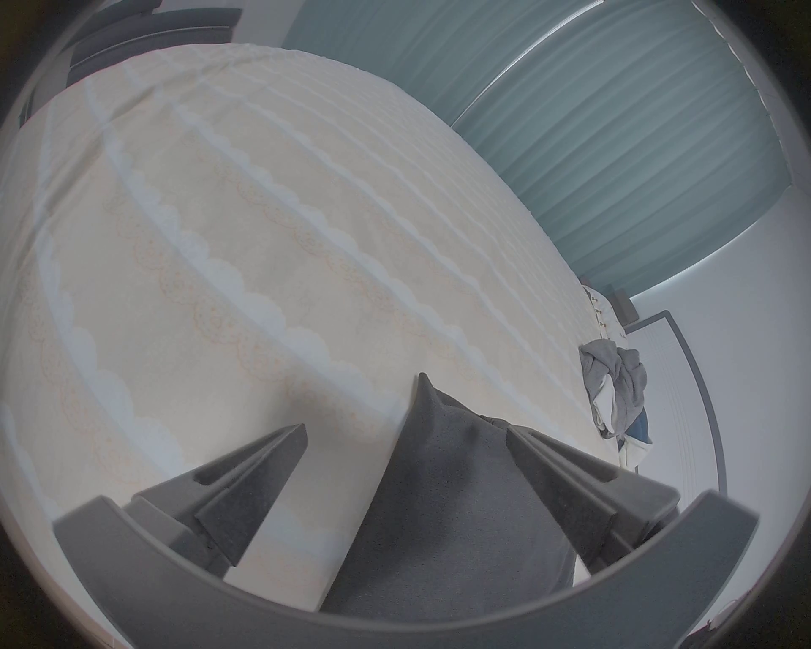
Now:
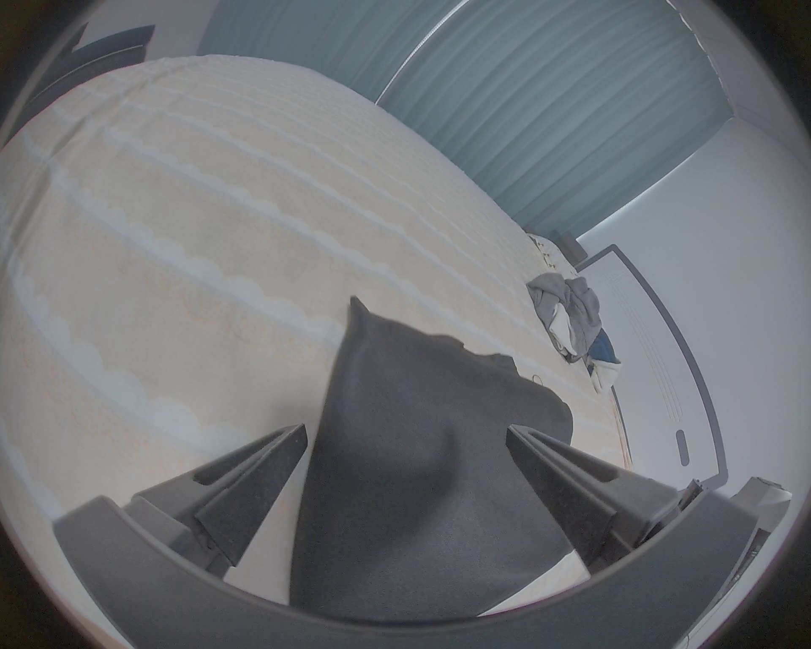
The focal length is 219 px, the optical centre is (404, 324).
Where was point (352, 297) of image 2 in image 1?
[421, 373]
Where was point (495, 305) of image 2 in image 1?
[550, 375]
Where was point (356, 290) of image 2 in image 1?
[426, 360]
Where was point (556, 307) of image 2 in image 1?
[605, 378]
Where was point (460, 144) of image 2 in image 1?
[530, 183]
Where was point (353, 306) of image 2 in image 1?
[420, 383]
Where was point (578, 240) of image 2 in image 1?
[632, 299]
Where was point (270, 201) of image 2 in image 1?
[348, 234]
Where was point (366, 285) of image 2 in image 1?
[436, 353]
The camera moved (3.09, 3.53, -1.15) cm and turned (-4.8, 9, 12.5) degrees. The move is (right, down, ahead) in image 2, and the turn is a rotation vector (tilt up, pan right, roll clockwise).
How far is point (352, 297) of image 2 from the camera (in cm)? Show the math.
In image 1: (421, 373)
Lens distortion: small
With the camera's turn undone = (421, 373) rotated by (4.8, -9, -12.5) degrees = (395, 353)
Disparity in y = 353 - 297 = 56 px
Pixels from centre = 353 - 324 = 29 px
Depth = (focal length * move down - pixels from centre * move ahead) / disparity = (219 * 3.53 - 29 * (-1.15)) / 56 = (773.07 - (-33.35)) / 56 = 806.42 / 56 = 14.4 cm
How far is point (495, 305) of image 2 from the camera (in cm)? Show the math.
In image 1: (550, 375)
Lens distortion: too large to triangulate
Estimated depth ~ 31.0 cm
